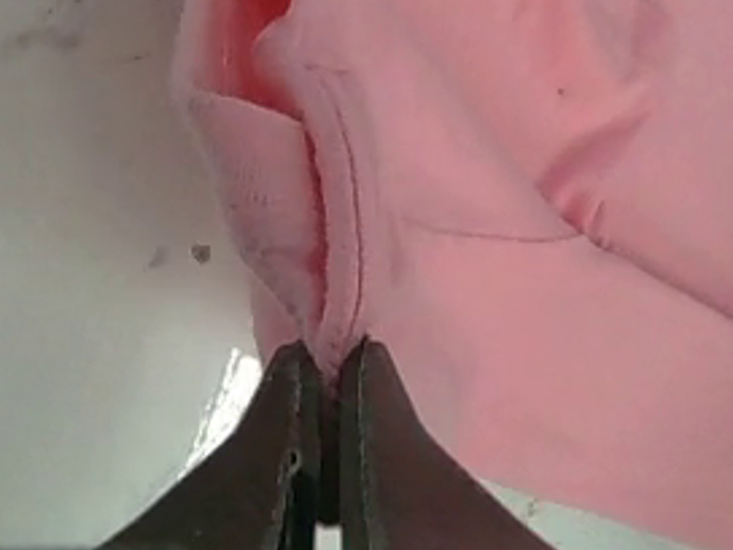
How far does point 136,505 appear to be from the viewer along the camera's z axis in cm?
26.0

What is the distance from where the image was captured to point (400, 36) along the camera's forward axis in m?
0.266

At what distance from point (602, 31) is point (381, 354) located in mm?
209

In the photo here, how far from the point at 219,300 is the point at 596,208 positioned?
5.25 inches

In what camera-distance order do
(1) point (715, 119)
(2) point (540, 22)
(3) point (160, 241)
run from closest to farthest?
(3) point (160, 241)
(2) point (540, 22)
(1) point (715, 119)

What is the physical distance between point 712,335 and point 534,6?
0.151 m

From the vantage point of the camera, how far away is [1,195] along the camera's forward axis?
220 millimetres

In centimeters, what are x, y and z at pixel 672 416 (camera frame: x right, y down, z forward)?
(10.9, 5.0, 38.0)

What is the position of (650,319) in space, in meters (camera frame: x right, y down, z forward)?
(0.096, 0.015, 0.360)

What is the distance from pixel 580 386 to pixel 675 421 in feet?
0.187

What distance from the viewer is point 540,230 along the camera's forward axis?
31.5cm

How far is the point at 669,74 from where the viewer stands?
34.3 centimetres

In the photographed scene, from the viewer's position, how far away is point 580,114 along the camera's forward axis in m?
0.318

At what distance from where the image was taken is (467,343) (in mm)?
307

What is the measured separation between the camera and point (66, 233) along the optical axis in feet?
0.760

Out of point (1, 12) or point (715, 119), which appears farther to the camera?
point (715, 119)

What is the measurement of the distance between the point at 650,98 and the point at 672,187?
3.6 centimetres

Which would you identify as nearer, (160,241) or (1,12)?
(1,12)

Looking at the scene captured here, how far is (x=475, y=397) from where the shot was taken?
0.315 metres

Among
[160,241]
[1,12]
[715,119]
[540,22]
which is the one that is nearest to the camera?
[1,12]

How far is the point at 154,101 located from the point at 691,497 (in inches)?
10.41

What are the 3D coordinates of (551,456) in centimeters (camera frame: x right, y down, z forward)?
(6.0, 5.8, 34.6)
